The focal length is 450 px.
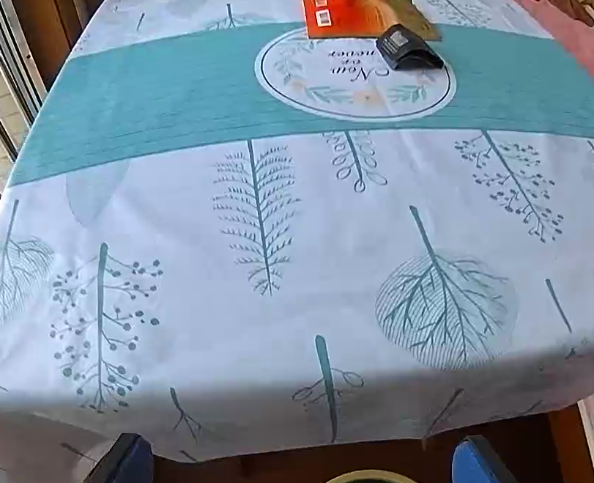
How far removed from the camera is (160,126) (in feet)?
1.254

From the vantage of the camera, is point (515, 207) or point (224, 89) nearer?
point (515, 207)

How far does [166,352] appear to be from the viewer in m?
0.252

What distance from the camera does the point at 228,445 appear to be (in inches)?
10.81

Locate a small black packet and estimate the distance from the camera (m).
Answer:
(408, 49), 0.419 m

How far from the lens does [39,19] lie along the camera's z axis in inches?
30.18

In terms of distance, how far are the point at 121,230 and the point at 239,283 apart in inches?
4.02

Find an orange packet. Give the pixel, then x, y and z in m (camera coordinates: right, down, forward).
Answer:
(346, 11), at (0.056, -0.277, 0.485)

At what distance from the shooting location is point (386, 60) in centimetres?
44.2

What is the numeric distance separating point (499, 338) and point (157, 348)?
0.209 m

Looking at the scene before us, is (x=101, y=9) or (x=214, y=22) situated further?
(x=101, y=9)

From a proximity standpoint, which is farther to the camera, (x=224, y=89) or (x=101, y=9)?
(x=101, y=9)

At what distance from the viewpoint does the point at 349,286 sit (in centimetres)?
27.8

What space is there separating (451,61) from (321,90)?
166 mm

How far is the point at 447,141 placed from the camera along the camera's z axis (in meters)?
0.366

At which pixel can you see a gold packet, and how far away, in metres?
[411, 11], 0.515 metres

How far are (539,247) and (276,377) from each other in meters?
0.212

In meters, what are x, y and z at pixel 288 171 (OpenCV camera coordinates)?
(-0.007, -0.054, 0.341)

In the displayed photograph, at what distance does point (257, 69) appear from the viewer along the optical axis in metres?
0.435

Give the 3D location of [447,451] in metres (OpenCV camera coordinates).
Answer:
(0.309, 0.415, 0.802)
